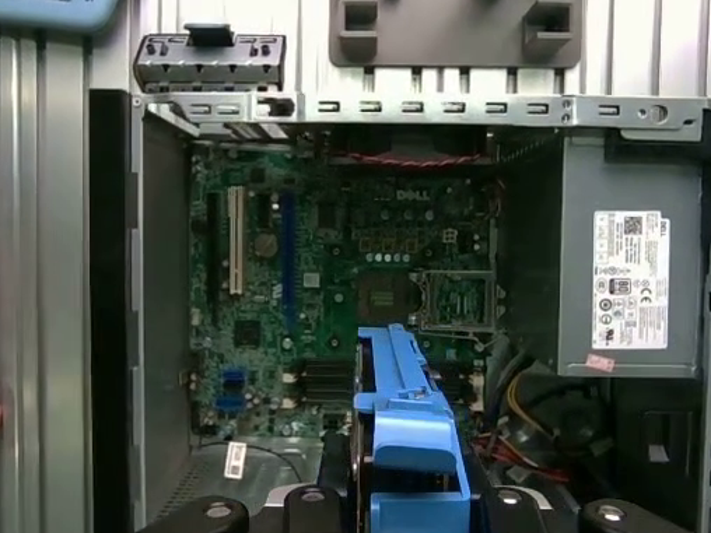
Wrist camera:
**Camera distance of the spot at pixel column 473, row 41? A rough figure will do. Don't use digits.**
forty-five centimetres

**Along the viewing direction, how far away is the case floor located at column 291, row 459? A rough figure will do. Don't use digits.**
forty-six centimetres

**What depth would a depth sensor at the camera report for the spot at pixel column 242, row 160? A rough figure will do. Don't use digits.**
forty-five centimetres

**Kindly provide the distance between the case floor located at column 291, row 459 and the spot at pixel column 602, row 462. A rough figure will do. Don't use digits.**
twenty-five centimetres

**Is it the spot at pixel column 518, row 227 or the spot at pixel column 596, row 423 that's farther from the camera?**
the spot at pixel column 596, row 423

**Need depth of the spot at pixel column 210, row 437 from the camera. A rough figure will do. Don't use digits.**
forty-seven centimetres

